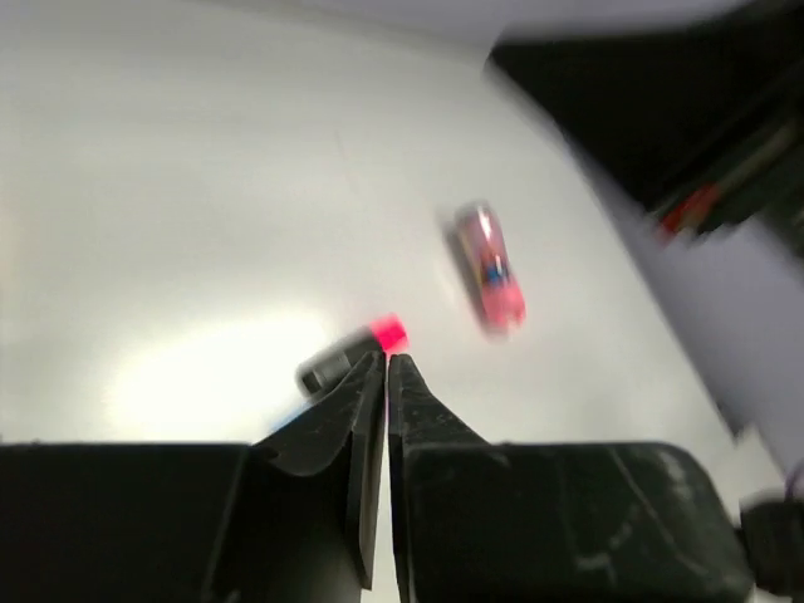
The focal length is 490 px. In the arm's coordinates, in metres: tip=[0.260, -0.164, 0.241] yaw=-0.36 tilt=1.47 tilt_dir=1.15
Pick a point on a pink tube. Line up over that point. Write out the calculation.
Pink tube: pixel (488, 266)
Where the gripper would land: (216, 499)
Offset right in the picture ≈ 0.221 m
Offset up in the picture ≈ 0.249 m
Picture right, in the arm's axes = (cos(yaw), sin(yaw)) = (cos(-0.36), sin(-0.36)) = (0.936, -0.352)
Picture up, in the arm's axes = (-sin(yaw), cos(yaw)) = (0.352, 0.936)
Move = offset right * picture right + offset up * picture up = 0.221 * (0.936, -0.352) + 0.249 * (0.352, 0.936) = (0.295, 0.155) m
New position = tip + move = (0.260, -0.164) + (0.295, 0.155) = (0.555, -0.009) m
Distance to move = sqrt(0.295^2 + 0.155^2) = 0.333 m
Lined up already (within 0.02 m)? 0.333 >= 0.02, so no
